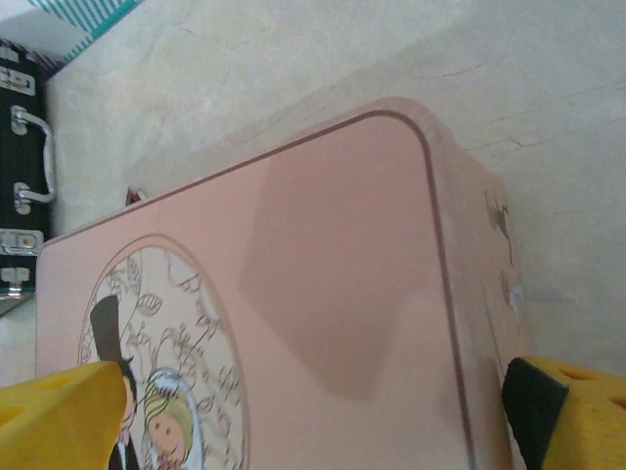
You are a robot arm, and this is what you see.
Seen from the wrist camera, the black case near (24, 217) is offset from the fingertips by 30.6 cm left.
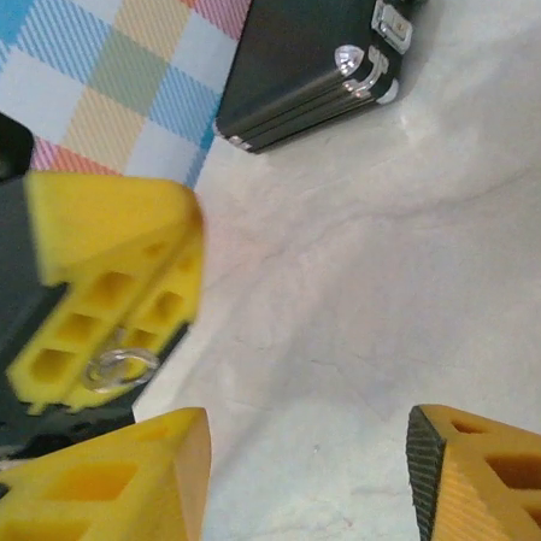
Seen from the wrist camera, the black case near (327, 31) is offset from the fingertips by 1.7 cm right.
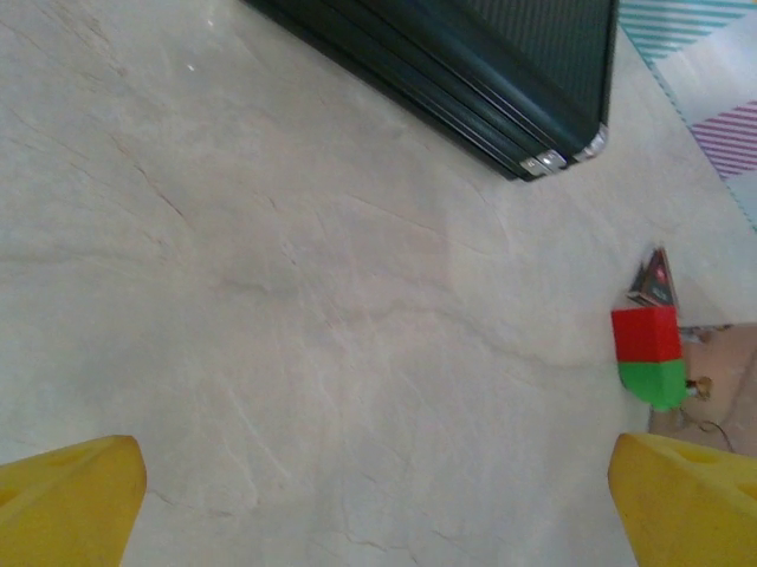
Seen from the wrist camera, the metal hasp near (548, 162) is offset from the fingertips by 9.7 cm right.
